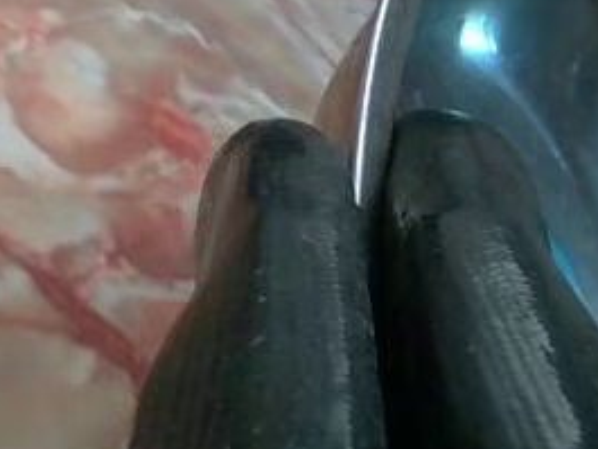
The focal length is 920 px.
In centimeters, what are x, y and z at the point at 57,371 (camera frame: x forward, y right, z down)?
(27.1, -7.0, 4.2)

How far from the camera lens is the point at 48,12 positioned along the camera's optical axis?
0.414 meters

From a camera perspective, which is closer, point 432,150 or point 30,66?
point 432,150

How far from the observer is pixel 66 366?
27.5 centimetres

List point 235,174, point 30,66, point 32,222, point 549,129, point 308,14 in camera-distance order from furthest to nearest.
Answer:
1. point 308,14
2. point 30,66
3. point 32,222
4. point 549,129
5. point 235,174

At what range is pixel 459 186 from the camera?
8.2 cm

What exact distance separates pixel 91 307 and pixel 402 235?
0.756 ft

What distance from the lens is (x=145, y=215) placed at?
34.4 cm

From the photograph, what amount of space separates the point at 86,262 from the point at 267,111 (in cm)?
18.5

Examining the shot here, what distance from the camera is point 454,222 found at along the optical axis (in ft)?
0.250

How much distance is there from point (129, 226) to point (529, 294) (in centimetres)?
27.7

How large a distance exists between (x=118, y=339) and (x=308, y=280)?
23.5cm

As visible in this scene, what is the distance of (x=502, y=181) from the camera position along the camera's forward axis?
84 millimetres

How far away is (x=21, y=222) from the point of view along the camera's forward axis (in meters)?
0.304

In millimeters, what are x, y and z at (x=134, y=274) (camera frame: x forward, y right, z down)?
(318, -57, 17)

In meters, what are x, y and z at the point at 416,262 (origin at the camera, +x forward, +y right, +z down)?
(0.075, 0.010, 0.003)

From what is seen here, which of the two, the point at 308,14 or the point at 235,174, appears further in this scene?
the point at 308,14

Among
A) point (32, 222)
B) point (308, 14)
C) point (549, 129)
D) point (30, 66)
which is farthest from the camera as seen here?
point (308, 14)

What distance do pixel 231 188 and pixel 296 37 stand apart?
1.682 feet

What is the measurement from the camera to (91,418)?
0.878 feet

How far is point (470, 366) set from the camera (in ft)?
0.214
